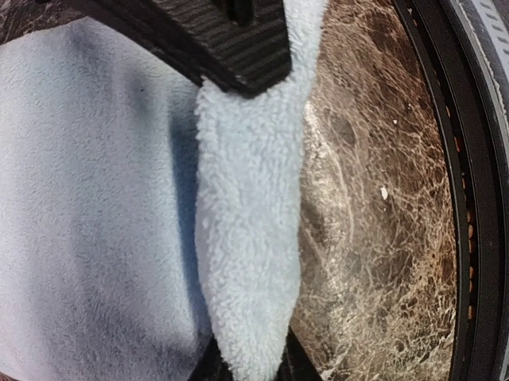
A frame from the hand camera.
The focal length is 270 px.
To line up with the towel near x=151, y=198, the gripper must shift left.
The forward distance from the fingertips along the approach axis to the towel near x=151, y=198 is 2cm.
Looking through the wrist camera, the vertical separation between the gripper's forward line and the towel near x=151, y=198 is 5cm up.
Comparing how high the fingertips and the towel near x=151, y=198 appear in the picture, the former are lower.
